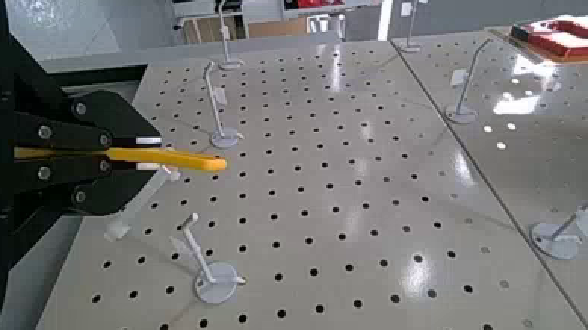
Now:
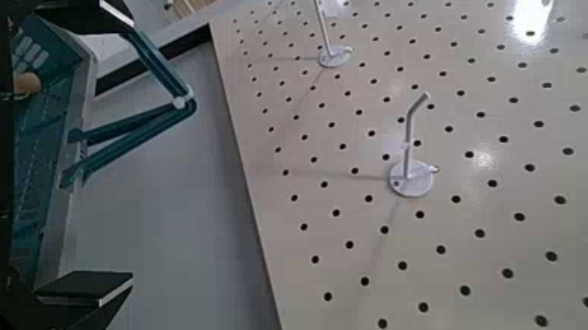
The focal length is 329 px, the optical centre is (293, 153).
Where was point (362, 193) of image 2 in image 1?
[167, 281]
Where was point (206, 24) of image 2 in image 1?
[145, 65]
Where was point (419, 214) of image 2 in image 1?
[203, 323]
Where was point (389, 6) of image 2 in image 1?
[295, 110]
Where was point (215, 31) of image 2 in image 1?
[148, 74]
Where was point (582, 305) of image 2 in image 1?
out of view
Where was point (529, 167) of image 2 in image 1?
[319, 308]
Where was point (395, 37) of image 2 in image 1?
[283, 139]
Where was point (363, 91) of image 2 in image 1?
[229, 180]
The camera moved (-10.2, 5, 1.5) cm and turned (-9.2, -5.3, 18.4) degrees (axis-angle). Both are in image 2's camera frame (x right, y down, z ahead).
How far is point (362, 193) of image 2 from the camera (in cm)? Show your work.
Same point in image 1: (167, 281)
Lens distortion: small
Corrected for the turn = (167, 281) rotated by (9.2, 5.3, -18.4) degrees = (241, 247)
Disparity in x = 241 − 362 = -121 px
Pixels from centre = 241 − 293 = -52 px
Depth = (focal length × move right − pixels from centre × move ahead) ÷ disparity = (329 × (-10.2) − (-52) × 1.5) ÷ (-121) = (-3355.8 − (-78)) ÷ (-121) = -3277.8 ÷ (-121) = 27.1 cm
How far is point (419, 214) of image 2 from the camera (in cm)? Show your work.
Same point in image 1: (203, 323)
Lens distortion: small
Corrected for the turn = (203, 323) rotated by (9.2, 5.3, -18.4) degrees = (285, 273)
Disparity in x = 285 − 419 = -134 px
Pixels from centre = 285 − 293 = -8 px
Depth = (focal length × move right − pixels from centre × move ahead) ÷ disparity = (329 × (-10.2) − (-8) × 1.5) ÷ (-134) = (-3355.8 − (-12)) ÷ (-134) = -3343.8 ÷ (-134) = 25.0 cm
